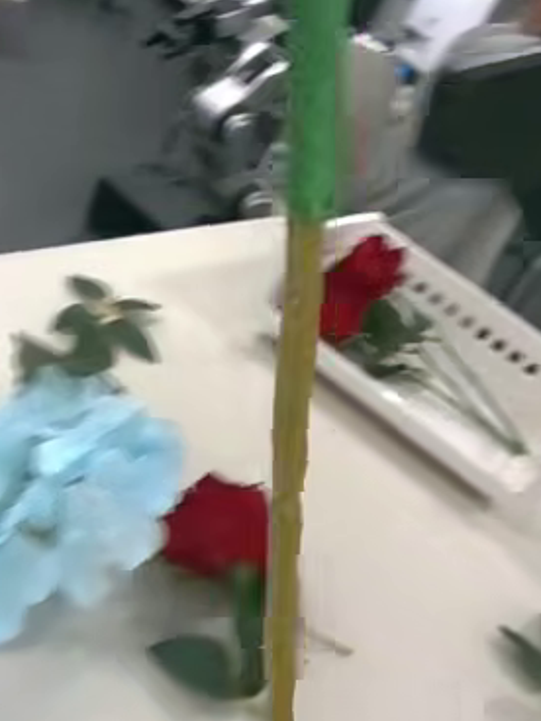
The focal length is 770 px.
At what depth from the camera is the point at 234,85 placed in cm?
237.6

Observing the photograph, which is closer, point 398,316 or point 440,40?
point 398,316

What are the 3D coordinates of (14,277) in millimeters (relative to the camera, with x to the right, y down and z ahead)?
(-229, -73, 706)

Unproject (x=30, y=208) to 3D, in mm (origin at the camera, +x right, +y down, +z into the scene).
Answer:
(-779, -490, 2581)

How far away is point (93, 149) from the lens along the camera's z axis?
3258 mm

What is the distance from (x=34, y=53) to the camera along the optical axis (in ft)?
12.965

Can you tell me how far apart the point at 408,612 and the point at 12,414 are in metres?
0.328

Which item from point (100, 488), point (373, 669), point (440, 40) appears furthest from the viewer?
point (440, 40)

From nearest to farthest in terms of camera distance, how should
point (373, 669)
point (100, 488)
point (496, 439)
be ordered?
point (100, 488) → point (373, 669) → point (496, 439)

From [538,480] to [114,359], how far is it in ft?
1.366

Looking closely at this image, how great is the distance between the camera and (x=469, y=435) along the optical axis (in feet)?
2.842

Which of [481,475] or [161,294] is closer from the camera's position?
[481,475]

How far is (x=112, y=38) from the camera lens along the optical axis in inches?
195.73

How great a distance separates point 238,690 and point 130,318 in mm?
398

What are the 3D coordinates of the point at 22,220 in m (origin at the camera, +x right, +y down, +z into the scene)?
(-0.780, -0.437, 2.498)

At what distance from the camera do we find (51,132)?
10.524 feet

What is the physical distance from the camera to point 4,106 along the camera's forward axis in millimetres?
3200

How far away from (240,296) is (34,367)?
445 millimetres

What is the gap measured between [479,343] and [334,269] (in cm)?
23.6

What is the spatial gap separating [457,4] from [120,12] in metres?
3.295

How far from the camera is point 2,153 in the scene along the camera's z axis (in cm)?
283.0

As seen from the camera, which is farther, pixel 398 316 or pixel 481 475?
pixel 398 316

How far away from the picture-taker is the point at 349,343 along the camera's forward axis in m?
0.898
